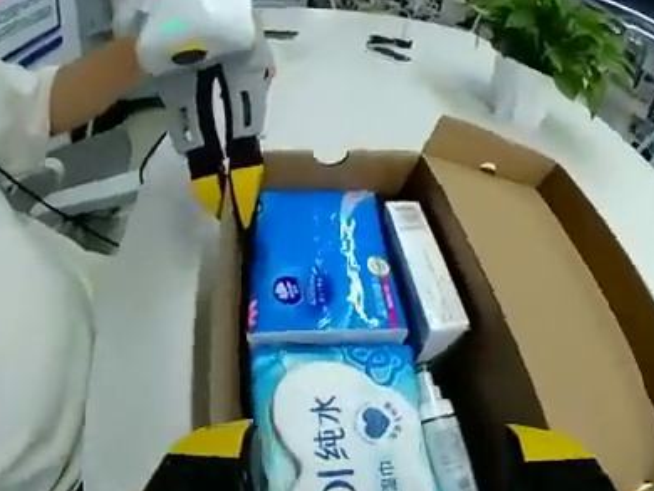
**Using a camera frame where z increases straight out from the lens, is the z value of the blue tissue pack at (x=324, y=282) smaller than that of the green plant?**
yes

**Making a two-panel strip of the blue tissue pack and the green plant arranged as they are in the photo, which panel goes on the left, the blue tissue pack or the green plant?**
the blue tissue pack

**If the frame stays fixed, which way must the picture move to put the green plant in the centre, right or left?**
left

